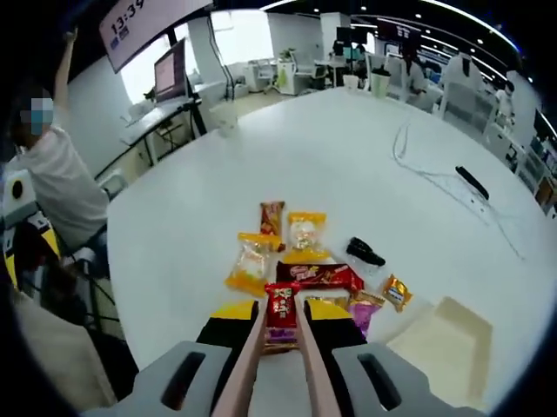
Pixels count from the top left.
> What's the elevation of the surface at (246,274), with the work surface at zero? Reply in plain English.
The surface at (246,274) is 1.6 cm above the work surface.
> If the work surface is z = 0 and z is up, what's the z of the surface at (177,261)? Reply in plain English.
Relative to the work surface, the height of the surface at (177,261) is 0.0 cm.
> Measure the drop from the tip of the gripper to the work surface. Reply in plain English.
The fingertips are 6.5 cm off the work surface.
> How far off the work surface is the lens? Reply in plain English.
The camera is 19.9 cm above the work surface.
